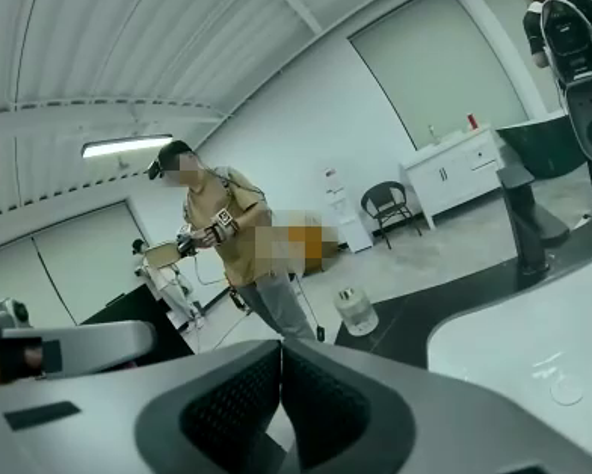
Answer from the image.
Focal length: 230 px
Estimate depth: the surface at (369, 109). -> I'd estimate 2.52 m.
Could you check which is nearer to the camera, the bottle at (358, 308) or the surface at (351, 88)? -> The bottle at (358, 308), it seems.
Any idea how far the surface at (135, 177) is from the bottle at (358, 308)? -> The distance is about 4.53 m.
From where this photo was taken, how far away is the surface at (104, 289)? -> It's 2.87 m away.
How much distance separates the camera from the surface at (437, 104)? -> 2.26 m.
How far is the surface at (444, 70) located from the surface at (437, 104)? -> approx 0.44 m
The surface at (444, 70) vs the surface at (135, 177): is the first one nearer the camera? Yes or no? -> yes
